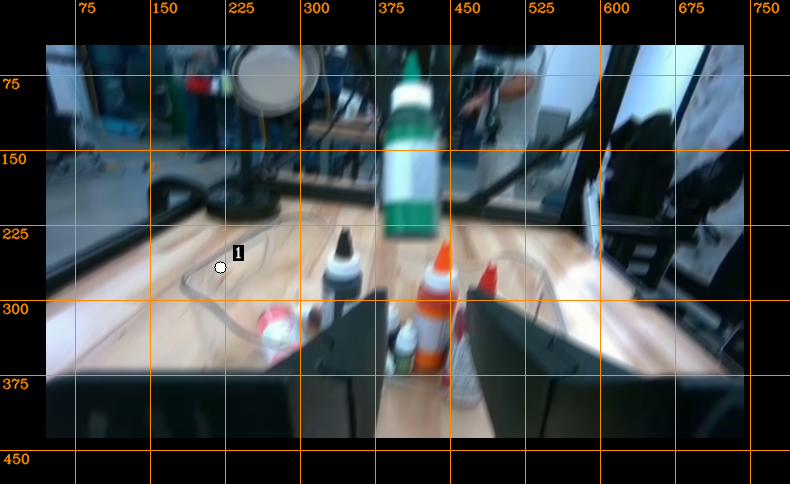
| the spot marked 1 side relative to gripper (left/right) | left |
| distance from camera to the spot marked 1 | 45.6cm |
